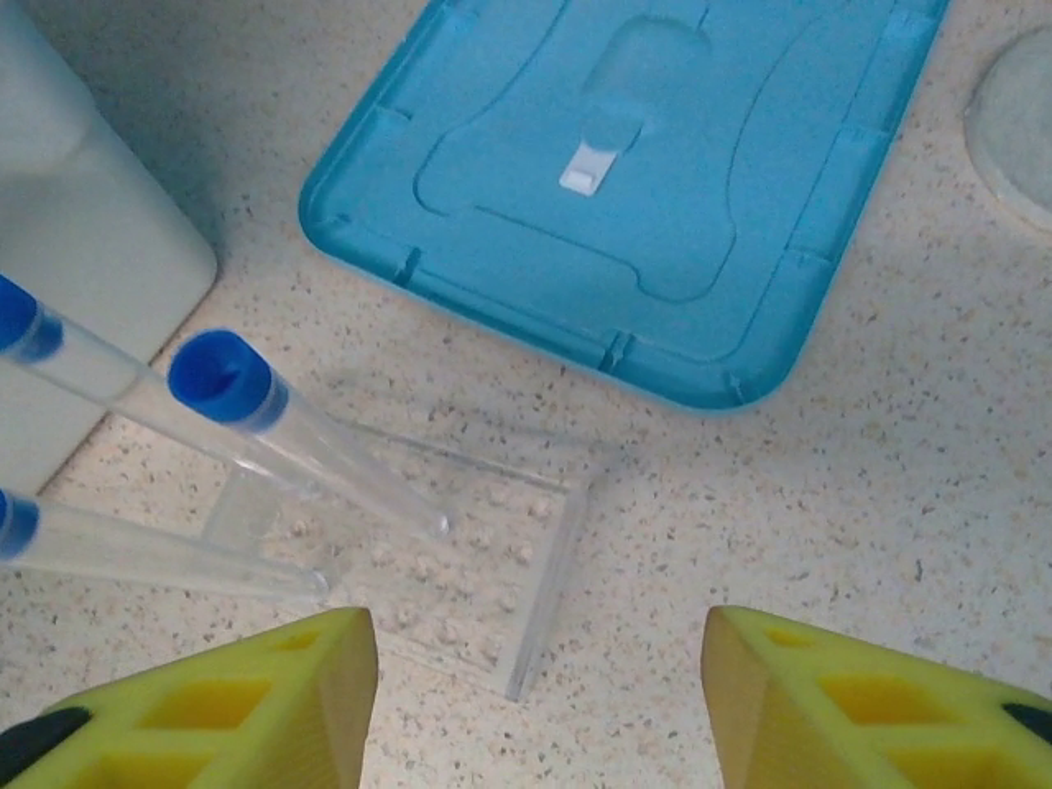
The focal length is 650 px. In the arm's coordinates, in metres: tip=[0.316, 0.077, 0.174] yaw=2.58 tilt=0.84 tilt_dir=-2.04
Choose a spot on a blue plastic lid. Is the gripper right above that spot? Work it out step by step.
Blue plastic lid: at (627, 184)
Where the gripper would land: (582, 651)
Error right in the picture ~ 0.029 m
Error up in the picture ~ 0.207 m
Picture right, in the arm's axes = (cos(yaw), sin(yaw)) = (cos(2.58), sin(2.58)) = (-0.846, 0.533)
Picture up, in the arm's axes = (-sin(yaw), cos(yaw)) = (-0.533, -0.846)
Move = error right * picture right + error up * picture up = 0.029 * (-0.846, 0.533) + 0.207 * (-0.533, -0.846) = (-0.135, -0.160) m
Goal = tip + move = (0.316, 0.077) + (-0.135, -0.160) = (0.181, -0.083) m
Distance to move = sqrt((-0.135)**2 + (-0.160)**2) = 0.209 m
Lined up (within 0.02 m)? 0.209 >= 0.02, so no
